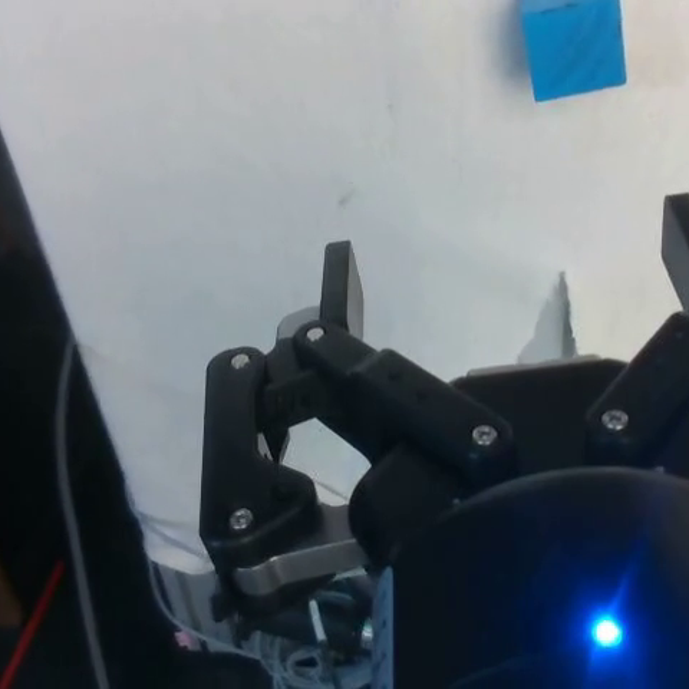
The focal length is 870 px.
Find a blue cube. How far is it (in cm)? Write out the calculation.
Position in the image: (576, 50)
Endpoints: (527, 51), (623, 43)
Span in the image = √((623 - 527)² + (51 - 43)²) = 96 px
Actual span ≈ 4.8 cm
Distance = focal length × actual span / span in the image = 870 × 4.8 / 96 = 43.5 cm
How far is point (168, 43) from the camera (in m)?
0.529
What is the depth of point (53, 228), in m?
0.627
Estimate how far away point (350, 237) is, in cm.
60.1
